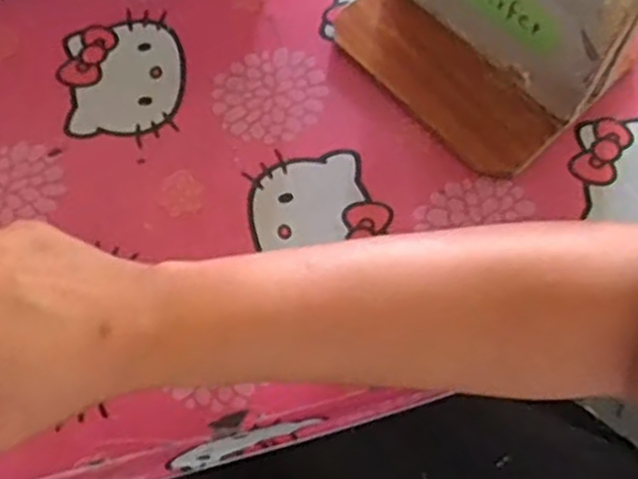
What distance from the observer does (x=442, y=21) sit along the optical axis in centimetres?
46.1

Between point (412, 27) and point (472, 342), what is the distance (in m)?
0.22

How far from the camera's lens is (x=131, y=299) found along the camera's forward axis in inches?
12.35

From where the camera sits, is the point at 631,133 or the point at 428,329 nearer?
the point at 428,329

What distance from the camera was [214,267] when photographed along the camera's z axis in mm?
328

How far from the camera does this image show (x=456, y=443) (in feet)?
1.58

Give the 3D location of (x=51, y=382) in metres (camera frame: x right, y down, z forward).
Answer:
(-0.101, 0.054, 0.306)

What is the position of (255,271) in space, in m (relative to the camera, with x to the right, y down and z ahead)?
(-0.026, 0.013, 0.326)

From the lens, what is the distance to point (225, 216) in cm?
43.3

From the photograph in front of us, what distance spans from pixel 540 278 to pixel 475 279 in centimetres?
2.5

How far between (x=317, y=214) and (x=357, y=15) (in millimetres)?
131

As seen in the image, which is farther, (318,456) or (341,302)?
(318,456)

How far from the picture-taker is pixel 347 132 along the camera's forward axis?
44.9cm

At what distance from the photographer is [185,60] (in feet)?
1.55

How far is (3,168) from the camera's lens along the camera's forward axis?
452 millimetres

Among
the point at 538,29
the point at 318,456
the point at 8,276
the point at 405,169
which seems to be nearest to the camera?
the point at 8,276

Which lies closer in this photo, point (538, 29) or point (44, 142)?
point (538, 29)

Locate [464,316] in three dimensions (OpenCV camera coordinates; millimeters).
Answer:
(58, 31, 314)

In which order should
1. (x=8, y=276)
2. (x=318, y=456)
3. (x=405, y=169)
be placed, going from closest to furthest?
(x=8, y=276) < (x=405, y=169) < (x=318, y=456)

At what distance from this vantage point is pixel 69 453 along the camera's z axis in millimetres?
395

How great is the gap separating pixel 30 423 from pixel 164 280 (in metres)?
0.07

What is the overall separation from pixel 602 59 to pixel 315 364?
208mm

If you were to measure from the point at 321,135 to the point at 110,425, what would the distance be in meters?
0.19
